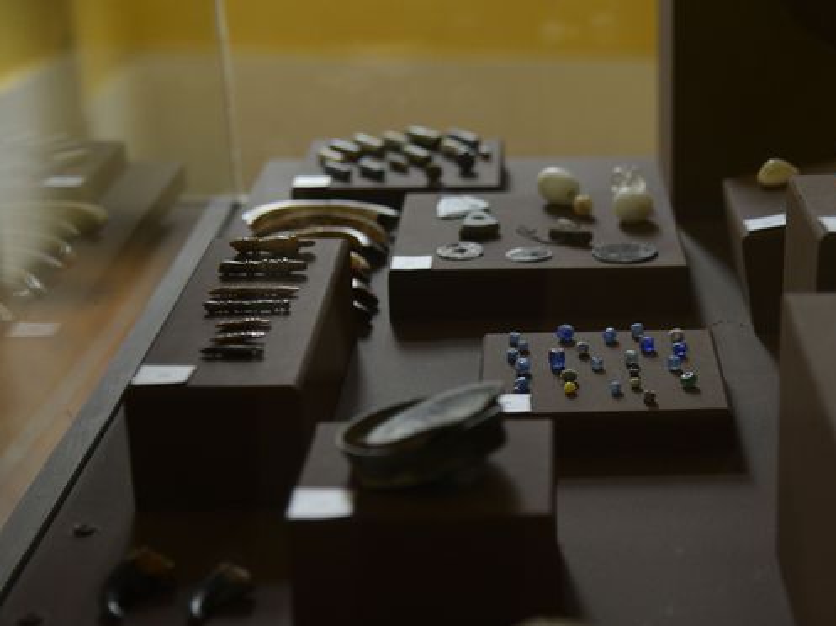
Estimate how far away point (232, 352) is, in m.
1.152
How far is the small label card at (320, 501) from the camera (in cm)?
77.1
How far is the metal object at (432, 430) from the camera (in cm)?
100.4
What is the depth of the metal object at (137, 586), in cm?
99.7
